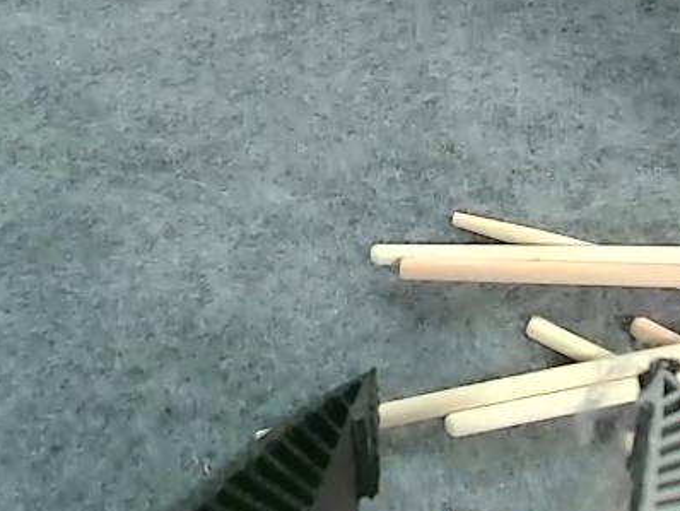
Input: ok so the spot at column 340, row 315 and the spot at column 364, row 101, which one is further away from the camera in this shot
Output: The spot at column 364, row 101.
Input: ok so the spot at column 205, row 366 and the spot at column 310, row 84, which one is further away from the camera in this shot
Output: The spot at column 310, row 84.
Input: ok so the spot at column 465, row 375 and the spot at column 390, row 130, which one is further away from the camera in this shot
Output: The spot at column 390, row 130.
Input: depth of the spot at column 487, row 323
Output: 19.0cm.
Input: How long would a straight line from the spot at column 390, row 130 to the spot at column 465, row 375 be?
Output: 7.7cm.
